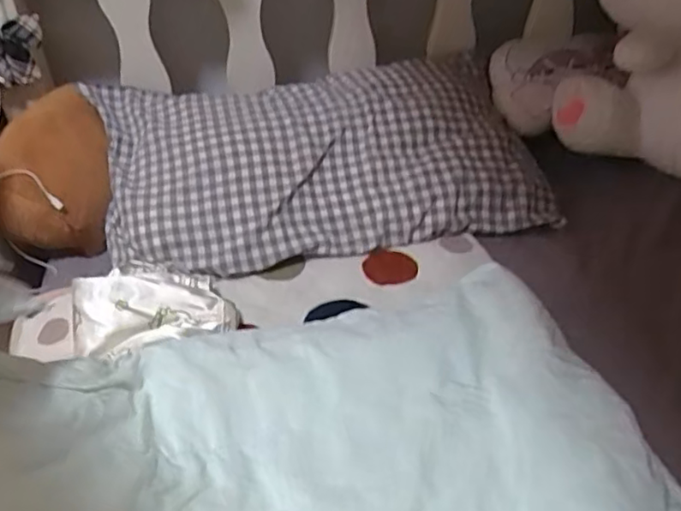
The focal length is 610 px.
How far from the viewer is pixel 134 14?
3.266 ft

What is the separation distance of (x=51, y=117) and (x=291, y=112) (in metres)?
0.381

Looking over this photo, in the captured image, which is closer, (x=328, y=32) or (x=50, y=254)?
(x=50, y=254)

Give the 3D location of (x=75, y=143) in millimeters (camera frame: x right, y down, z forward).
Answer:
(-412, -174, 907)

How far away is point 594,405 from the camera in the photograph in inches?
24.74

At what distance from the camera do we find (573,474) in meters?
0.573

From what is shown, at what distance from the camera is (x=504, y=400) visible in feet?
2.125

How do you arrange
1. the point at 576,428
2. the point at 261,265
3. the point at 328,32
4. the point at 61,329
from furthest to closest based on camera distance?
the point at 328,32 > the point at 261,265 > the point at 61,329 > the point at 576,428

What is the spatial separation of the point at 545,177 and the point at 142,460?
0.726m

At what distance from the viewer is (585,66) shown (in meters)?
1.086

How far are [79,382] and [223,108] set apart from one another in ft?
1.712

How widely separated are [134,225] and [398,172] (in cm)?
41.4

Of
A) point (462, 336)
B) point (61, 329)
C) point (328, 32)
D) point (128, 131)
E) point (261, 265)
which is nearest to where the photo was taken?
point (462, 336)

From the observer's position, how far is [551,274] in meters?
0.909

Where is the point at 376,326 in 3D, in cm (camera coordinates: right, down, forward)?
(4.1, 8.5, 74.7)

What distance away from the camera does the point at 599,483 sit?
562 mm

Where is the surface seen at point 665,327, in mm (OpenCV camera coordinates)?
(413, 91, 830)

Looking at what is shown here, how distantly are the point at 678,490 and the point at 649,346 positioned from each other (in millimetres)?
249

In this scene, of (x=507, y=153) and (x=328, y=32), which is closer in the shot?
(x=507, y=153)

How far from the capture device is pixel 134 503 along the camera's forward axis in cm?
54.8

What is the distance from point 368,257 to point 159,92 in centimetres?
50.1

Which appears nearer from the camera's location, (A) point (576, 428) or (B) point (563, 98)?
(A) point (576, 428)

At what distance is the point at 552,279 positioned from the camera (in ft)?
2.970
